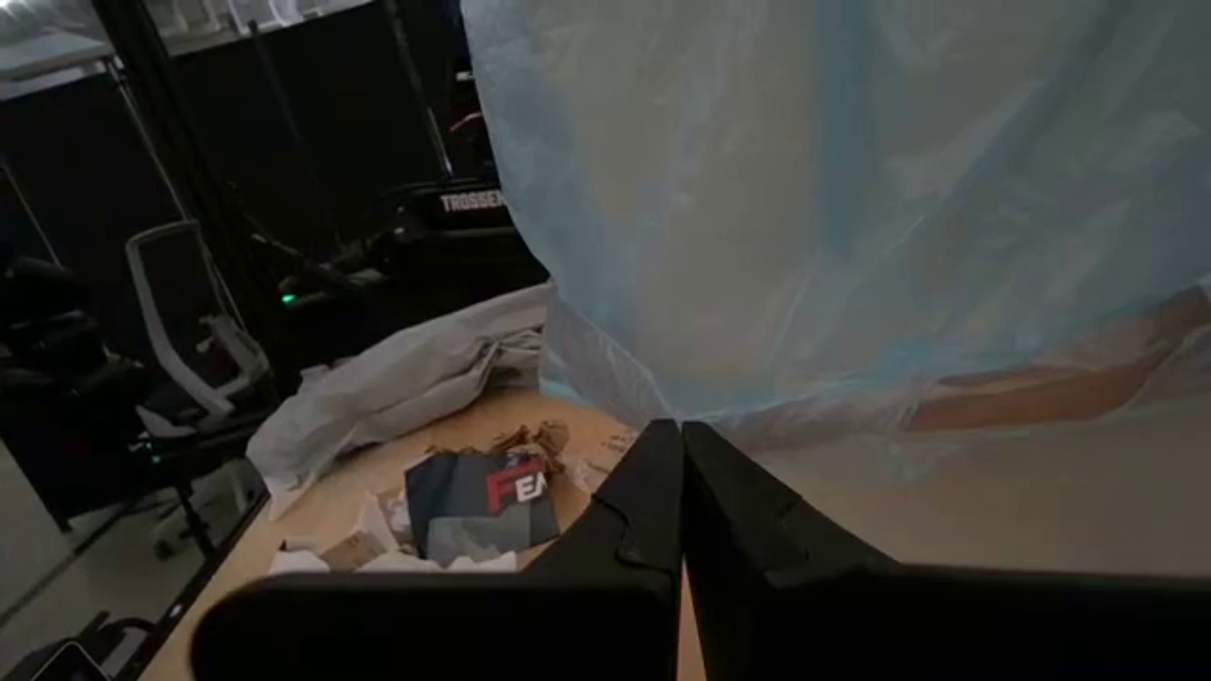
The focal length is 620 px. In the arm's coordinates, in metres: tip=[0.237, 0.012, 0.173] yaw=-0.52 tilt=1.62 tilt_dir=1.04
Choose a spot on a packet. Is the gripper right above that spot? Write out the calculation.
Packet: at (483, 502)
Where the gripper would land: below the image
Offset right in the image ≈ -0.145 m
Offset up in the image ≈ 0.276 m
Image right, in the arm's axes = (cos(yaw), sin(yaw)) = (cos(-0.52), sin(-0.52)) = (0.868, -0.497)
Image up, in the arm's axes = (-sin(yaw), cos(yaw)) = (0.497, 0.868)
Move = offset right · image right + offset up · image up = -0.145 · (0.868, -0.497) + 0.276 · (0.497, 0.868) = (0.011, 0.312) m
New position = tip + move = (0.237, 0.012) + (0.011, 0.312) = (0.248, 0.324) m
Distance to move = √(0.011² + 0.312²) = 0.312 m
Lined up (within 0.02 m)? 0.312 ≥ 0.02, so no
